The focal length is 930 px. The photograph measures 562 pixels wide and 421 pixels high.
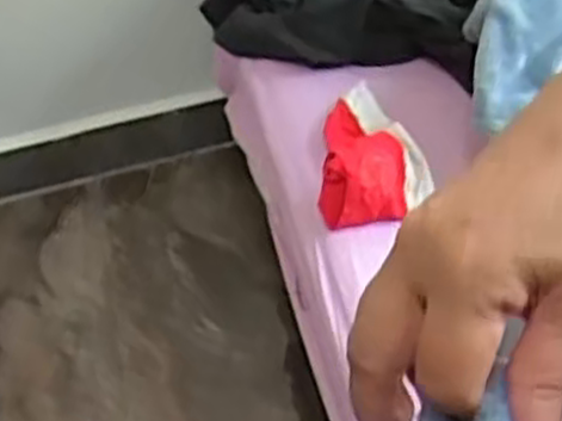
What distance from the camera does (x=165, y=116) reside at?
5.235 feet

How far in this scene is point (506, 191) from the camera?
27.2cm

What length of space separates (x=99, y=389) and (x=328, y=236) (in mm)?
570

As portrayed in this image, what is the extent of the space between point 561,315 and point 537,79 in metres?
0.64

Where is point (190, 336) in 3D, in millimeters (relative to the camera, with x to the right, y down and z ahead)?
(-130, 185, 1358)

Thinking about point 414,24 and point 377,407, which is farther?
point 414,24

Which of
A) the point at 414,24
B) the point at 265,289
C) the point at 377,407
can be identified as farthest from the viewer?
the point at 265,289

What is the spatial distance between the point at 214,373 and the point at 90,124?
0.52 metres

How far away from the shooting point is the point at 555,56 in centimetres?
87.7

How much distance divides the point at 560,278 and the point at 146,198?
1.34 meters

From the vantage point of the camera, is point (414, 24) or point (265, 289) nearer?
point (414, 24)

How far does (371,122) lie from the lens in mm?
944

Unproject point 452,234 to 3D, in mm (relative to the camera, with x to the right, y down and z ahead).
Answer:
(50, 7, 269)

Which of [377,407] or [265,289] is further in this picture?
[265,289]

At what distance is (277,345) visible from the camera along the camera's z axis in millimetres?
1368

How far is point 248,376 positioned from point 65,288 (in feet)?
1.17

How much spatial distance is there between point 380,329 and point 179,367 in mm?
1059

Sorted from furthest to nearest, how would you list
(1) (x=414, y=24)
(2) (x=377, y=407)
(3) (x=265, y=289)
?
(3) (x=265, y=289)
(1) (x=414, y=24)
(2) (x=377, y=407)

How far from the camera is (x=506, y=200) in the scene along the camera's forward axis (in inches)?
10.58

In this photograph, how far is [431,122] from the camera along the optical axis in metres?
1.05

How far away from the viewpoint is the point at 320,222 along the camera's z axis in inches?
34.56

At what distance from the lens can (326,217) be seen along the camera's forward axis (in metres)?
0.86

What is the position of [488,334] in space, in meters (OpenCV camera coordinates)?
(0.060, 0.036, 0.266)
